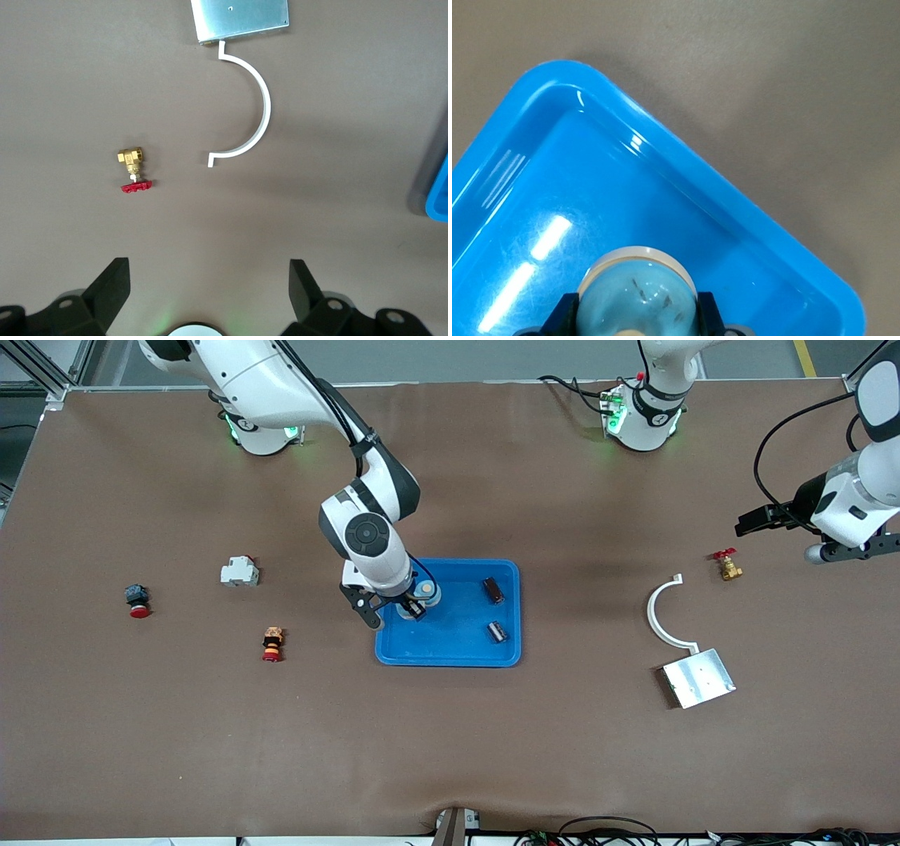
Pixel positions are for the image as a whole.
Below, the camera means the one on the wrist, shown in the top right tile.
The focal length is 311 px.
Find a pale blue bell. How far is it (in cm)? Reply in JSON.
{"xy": [637, 308], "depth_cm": 13.0}
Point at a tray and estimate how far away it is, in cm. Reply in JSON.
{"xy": [521, 207], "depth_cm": 21.4}
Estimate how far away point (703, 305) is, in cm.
13.8
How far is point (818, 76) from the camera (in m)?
0.199
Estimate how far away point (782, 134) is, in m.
0.206
